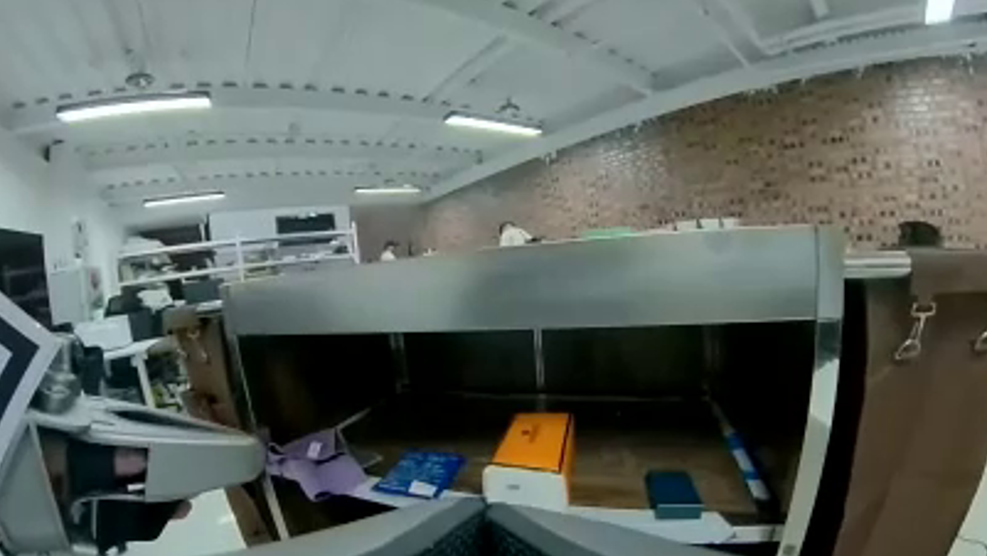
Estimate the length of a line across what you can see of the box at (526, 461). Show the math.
Physical size ≈ 8.7 cm
Opposite edges: (493, 461), (572, 461)
Size in the image = 572 - 493 = 79 px
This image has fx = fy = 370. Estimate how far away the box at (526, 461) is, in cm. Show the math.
Distance from the camera = focal length · physical size / size in the image = 370 · 8.7 / 79 = 40.7 cm
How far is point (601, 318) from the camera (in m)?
0.314
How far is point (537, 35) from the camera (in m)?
2.359
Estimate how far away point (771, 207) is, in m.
2.716
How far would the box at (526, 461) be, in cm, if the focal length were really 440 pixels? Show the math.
Distance from the camera = focal length · physical size / size in the image = 440 · 8.7 / 79 = 48.5 cm
